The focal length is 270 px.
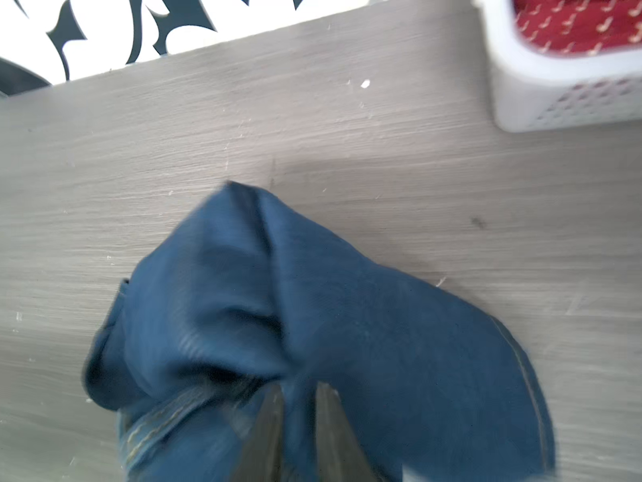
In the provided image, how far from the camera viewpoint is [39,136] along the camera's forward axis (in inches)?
16.85

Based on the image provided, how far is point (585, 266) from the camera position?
0.21 metres

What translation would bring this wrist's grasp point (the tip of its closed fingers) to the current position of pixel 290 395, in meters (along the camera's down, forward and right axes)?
(0.002, 0.006, -0.004)

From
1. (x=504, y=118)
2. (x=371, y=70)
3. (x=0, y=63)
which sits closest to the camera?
(x=504, y=118)

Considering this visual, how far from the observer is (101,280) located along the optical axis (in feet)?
1.05

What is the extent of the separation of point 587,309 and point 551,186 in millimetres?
91

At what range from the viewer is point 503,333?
20.4cm

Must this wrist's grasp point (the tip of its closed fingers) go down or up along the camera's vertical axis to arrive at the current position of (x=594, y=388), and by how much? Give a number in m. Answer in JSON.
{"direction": "down", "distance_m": 0.043}

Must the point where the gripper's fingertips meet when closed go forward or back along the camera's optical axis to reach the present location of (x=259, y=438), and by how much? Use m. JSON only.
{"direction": "back", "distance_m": 0.027}

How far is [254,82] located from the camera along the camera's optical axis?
341 millimetres

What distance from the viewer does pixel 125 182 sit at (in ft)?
1.16

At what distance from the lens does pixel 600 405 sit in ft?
0.63

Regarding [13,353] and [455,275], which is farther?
[13,353]

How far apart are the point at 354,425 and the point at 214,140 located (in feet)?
1.07

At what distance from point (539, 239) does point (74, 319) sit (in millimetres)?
498

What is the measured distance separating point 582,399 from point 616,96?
0.19 metres

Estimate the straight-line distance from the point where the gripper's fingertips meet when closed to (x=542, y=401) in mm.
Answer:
196

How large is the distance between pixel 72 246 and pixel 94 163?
0.391ft

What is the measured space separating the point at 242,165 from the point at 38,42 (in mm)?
448

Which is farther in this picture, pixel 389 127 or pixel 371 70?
pixel 371 70

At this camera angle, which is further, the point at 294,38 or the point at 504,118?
the point at 294,38

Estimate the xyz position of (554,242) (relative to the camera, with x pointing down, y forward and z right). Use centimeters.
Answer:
(0.1, 22.3, 18.1)

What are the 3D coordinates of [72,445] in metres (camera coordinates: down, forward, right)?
(0.210, 0.274, -0.273)

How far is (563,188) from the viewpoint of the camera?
0.759 feet

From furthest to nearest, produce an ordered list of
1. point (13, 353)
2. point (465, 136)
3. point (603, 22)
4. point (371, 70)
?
point (13, 353) → point (371, 70) → point (465, 136) → point (603, 22)

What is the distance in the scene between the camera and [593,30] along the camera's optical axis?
16.9cm

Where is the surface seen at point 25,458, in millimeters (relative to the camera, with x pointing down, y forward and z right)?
(235, 284, -341)
